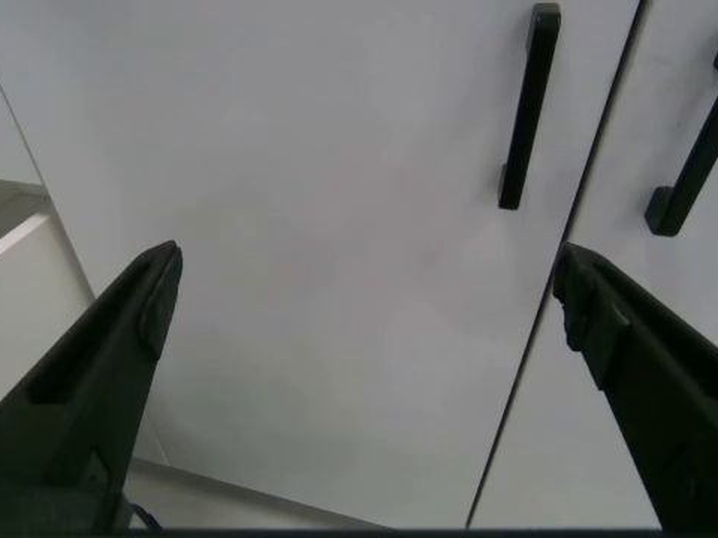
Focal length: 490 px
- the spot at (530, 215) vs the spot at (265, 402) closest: the spot at (530, 215)
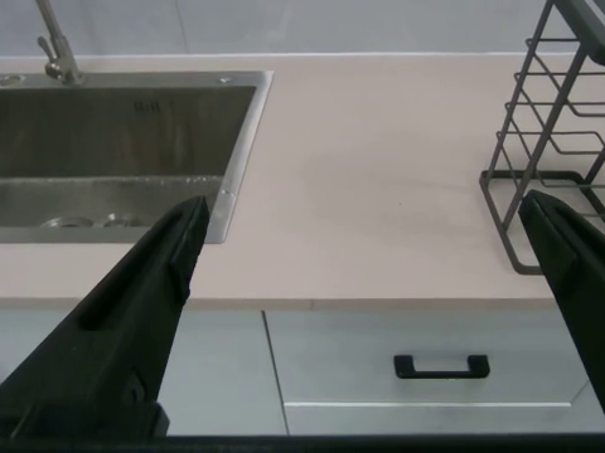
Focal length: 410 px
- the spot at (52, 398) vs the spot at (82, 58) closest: the spot at (52, 398)
